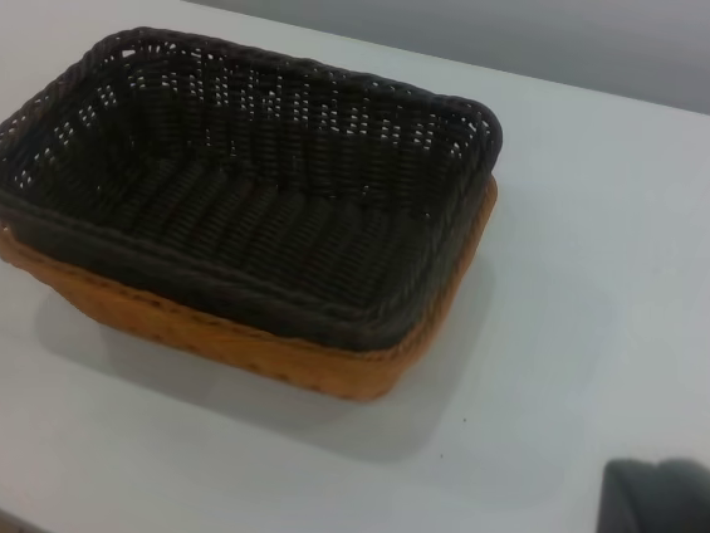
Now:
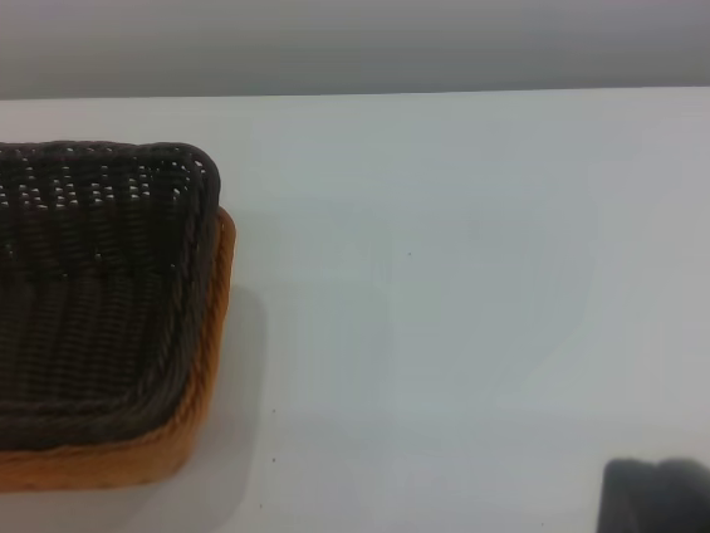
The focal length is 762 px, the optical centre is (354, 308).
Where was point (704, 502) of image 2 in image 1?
on the gripper
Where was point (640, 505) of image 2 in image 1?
on the gripper
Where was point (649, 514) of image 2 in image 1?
on the gripper
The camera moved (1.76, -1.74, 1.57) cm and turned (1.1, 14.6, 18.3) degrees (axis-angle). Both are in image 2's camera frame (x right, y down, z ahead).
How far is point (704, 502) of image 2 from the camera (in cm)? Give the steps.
Match in image 1: it moves with the camera, so can't triangulate
Depth by eye: about 10.9 cm
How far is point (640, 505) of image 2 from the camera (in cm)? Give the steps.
Match in image 1: it moves with the camera, so can't triangulate
Depth by eye: about 10.8 cm
